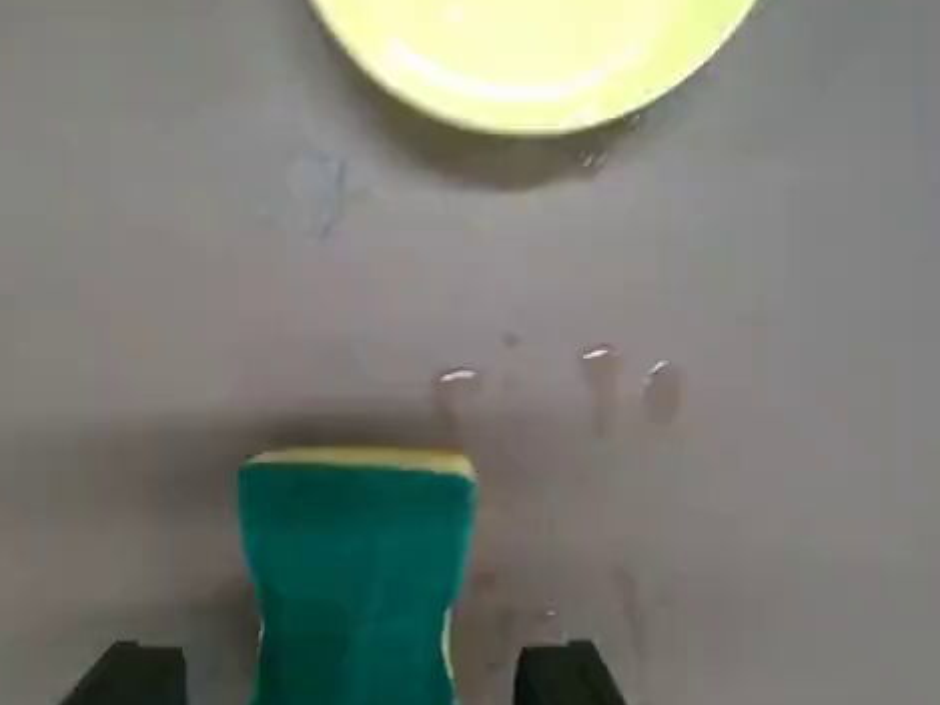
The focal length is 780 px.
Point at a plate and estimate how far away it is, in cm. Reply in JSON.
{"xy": [526, 31], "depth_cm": 22.0}
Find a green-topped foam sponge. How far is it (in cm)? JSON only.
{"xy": [355, 535], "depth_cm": 21.8}
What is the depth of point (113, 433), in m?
0.247
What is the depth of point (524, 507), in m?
0.250
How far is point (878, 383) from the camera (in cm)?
24.2
